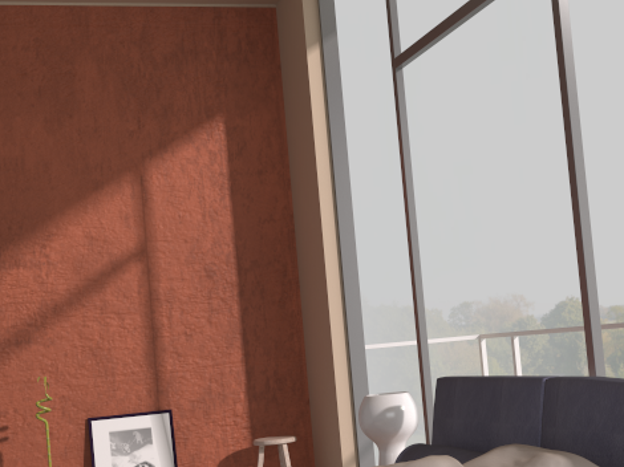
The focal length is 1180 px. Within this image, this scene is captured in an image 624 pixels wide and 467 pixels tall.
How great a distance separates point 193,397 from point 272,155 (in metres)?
1.49

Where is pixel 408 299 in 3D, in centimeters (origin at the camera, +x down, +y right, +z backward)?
(135, 198, -2410)

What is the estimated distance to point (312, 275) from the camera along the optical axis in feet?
21.9

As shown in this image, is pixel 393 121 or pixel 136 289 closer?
pixel 136 289

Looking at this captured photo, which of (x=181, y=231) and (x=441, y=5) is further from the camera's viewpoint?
(x=441, y=5)

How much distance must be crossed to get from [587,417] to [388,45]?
2207 centimetres

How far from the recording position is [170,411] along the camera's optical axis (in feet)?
21.8

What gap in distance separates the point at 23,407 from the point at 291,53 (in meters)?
2.48

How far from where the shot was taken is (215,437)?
6731 millimetres

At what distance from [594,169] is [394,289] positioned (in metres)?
4.75

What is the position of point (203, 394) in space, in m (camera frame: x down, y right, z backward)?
(0.92, -0.61, -6.74)

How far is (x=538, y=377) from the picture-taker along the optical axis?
10.8 feet

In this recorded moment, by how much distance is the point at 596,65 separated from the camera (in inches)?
895

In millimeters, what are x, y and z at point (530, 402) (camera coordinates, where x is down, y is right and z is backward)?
(481, 620, -3301)

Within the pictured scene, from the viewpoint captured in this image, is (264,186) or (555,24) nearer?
(555,24)

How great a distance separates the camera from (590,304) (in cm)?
380

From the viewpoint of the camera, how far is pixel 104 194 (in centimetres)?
673

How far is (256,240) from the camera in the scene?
6.93 metres

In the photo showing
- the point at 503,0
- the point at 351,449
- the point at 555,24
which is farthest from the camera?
the point at 503,0

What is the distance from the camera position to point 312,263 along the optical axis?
6.66 m

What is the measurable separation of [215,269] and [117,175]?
2.52 feet

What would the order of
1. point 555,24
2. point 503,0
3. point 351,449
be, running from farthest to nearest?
point 503,0 > point 351,449 > point 555,24

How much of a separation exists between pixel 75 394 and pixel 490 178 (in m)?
17.8
